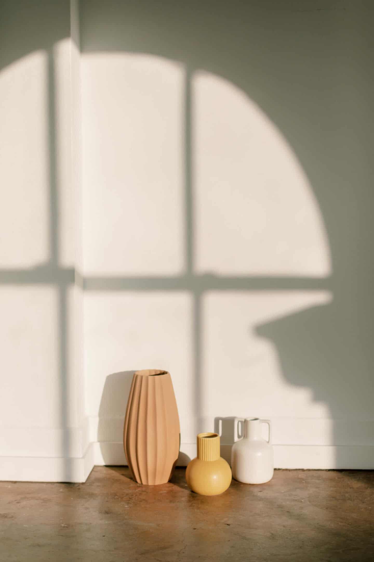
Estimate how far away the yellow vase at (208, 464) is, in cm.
215.2
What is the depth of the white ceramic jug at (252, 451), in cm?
226.0
